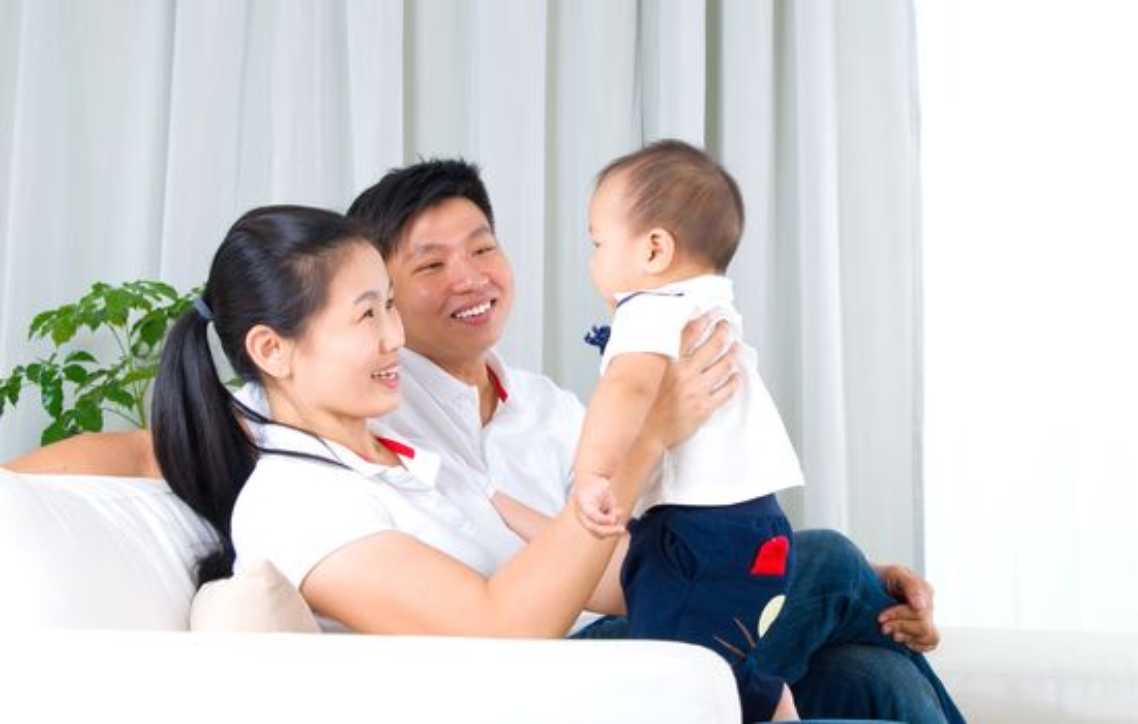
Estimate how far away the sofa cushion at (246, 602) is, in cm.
136.2
